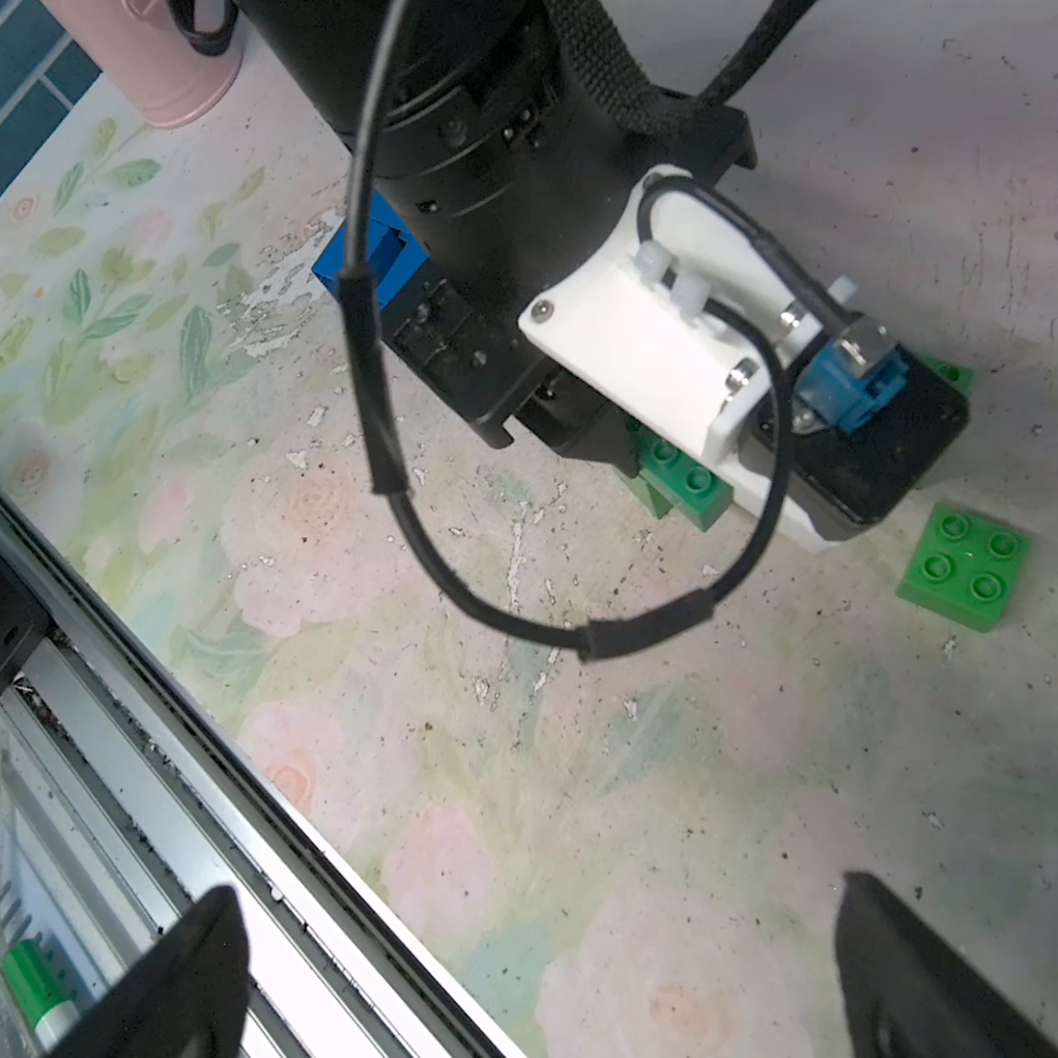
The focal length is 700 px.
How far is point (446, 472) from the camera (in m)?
0.349
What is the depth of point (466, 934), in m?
0.277
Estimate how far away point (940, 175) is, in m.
0.318
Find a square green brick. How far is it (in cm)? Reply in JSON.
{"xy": [965, 562], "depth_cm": 24.9}
